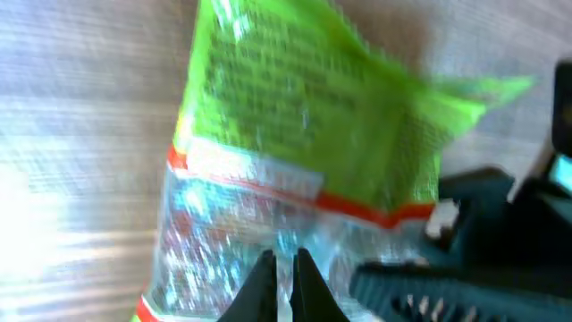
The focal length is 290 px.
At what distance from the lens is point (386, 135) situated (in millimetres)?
144

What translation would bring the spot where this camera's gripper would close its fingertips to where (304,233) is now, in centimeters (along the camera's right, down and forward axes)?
(1.0, 0.2, 5.1)

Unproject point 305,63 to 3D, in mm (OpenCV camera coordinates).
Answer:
(7, -38, 113)

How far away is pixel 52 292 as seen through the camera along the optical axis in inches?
4.58

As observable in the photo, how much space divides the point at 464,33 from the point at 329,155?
0.092 meters

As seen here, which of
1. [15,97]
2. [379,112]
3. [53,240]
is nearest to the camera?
[15,97]

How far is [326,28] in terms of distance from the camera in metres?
0.110

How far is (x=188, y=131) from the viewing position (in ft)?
0.347

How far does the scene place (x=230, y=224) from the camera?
12.8cm

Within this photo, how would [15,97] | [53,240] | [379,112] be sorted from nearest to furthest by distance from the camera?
[15,97] → [53,240] → [379,112]

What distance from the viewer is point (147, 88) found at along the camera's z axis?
0.322 ft

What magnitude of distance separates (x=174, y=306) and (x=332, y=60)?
5.09 inches

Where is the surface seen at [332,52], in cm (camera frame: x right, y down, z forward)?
(1.8, -4.4, 11.5)

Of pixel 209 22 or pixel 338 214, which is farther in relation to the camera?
pixel 338 214

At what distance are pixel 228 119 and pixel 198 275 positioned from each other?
0.073 m

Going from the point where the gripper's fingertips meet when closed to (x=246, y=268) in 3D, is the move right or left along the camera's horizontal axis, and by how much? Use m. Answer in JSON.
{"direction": "left", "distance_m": 0.018}

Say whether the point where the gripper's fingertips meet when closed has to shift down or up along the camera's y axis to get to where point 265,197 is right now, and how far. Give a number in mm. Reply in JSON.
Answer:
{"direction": "up", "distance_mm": 18}

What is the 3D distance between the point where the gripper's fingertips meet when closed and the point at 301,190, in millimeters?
47

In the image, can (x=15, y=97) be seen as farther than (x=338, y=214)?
No

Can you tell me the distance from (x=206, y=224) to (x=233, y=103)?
5.3 centimetres

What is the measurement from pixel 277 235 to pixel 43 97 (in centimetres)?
10.3

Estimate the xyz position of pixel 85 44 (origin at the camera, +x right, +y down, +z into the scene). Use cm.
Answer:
(-6.1, -3.5, 8.7)

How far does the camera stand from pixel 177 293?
0.431 feet

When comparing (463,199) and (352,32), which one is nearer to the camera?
(352,32)

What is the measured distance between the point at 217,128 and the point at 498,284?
107mm

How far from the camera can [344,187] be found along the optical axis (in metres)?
0.145

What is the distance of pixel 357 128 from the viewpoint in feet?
0.445
